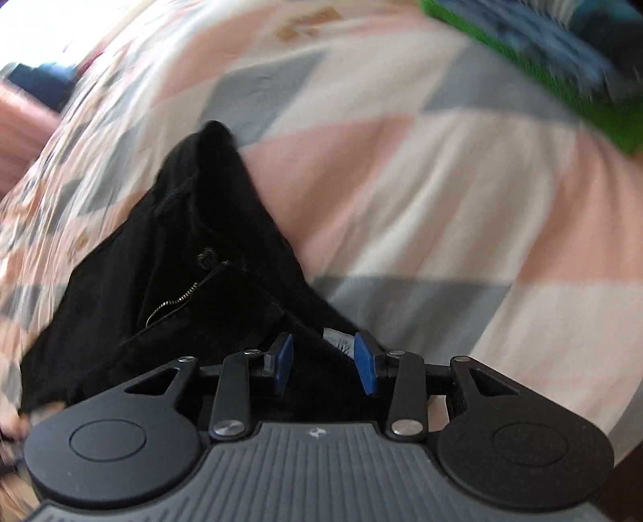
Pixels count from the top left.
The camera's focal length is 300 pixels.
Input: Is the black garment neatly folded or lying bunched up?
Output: The black garment is lying bunched up.
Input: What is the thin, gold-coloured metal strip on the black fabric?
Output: It looks like a zip.
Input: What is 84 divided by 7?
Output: 12
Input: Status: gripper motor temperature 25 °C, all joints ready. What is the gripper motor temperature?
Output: 25 °C
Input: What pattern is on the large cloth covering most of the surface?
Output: Pink, grey and cream checks
Input: What is the distance between the bed located at (422, 201) and the spot at (377, 305), measured point to point, in centimeters? Round it.
Output: 7 centimetres.
